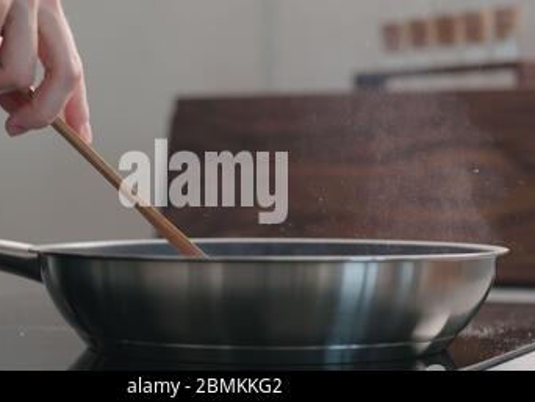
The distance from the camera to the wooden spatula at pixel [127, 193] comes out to 40.2 inches.
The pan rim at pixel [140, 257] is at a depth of 37.1 inches.
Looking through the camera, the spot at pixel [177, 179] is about 41.3 inches away.
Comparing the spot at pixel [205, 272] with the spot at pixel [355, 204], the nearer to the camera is the spot at pixel [205, 272].
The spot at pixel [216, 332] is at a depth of 37.8 inches.
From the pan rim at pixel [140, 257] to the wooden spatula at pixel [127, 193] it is 3.4 inches.
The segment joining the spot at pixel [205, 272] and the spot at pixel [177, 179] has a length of 4.9 inches.
